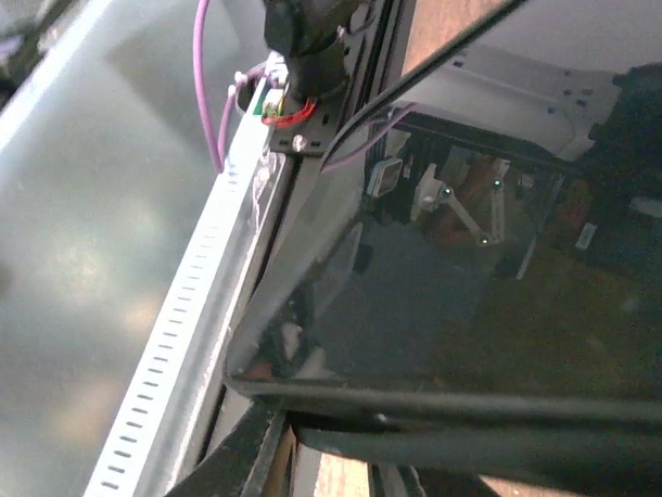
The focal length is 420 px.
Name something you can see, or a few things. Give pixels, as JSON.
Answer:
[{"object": "glossy screen", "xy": [491, 306]}]

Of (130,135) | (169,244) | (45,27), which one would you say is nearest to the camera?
(169,244)

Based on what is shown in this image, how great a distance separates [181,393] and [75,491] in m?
0.104

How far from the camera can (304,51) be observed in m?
0.405

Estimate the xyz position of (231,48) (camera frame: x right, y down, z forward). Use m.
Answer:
(-0.133, -0.267, 0.562)

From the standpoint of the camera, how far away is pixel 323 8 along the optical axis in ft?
1.201

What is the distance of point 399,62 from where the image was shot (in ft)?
1.603

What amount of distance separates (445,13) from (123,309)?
0.496 metres

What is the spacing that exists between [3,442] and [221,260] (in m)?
0.235

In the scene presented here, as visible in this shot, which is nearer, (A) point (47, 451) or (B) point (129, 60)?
(A) point (47, 451)

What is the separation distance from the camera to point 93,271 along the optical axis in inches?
16.51

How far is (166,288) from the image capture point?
395 millimetres

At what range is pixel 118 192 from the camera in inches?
18.42

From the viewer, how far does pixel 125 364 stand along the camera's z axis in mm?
364

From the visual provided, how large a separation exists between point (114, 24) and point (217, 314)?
1.786 feet

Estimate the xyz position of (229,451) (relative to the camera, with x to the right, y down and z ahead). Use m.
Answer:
(-0.015, 0.030, 0.061)

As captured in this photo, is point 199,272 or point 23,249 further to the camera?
point 23,249

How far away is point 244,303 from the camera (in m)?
0.370
